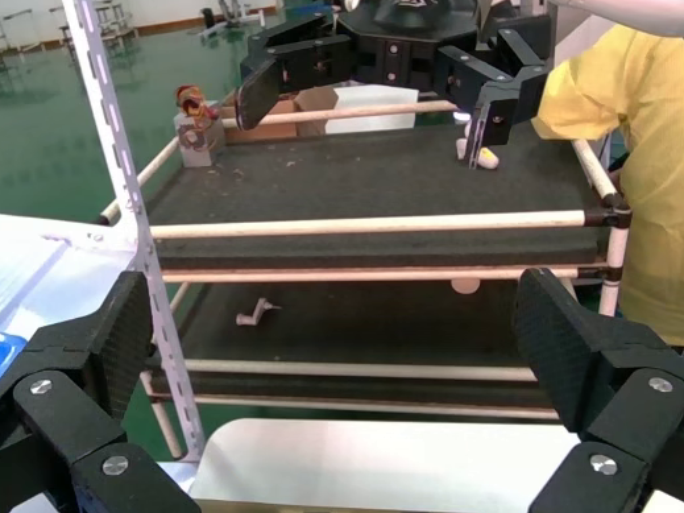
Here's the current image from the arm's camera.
Tell me how far into the scene point (x=32, y=251) sits, measured from the camera. Measure in metres.
0.635
Depth of point (x=610, y=263) from the viewer, in metres?
1.084
Is it point (x=339, y=137) or point (x=183, y=420) that's farther from the camera?
point (x=339, y=137)
Point (x=465, y=234) or point (x=183, y=199): which one is farther away from the camera?
point (x=183, y=199)
Along the viewing direction, how far away is point (x=496, y=232), in metres?
1.127
How far is point (x=339, y=137) away from point (x=183, y=199), in metres?
0.520
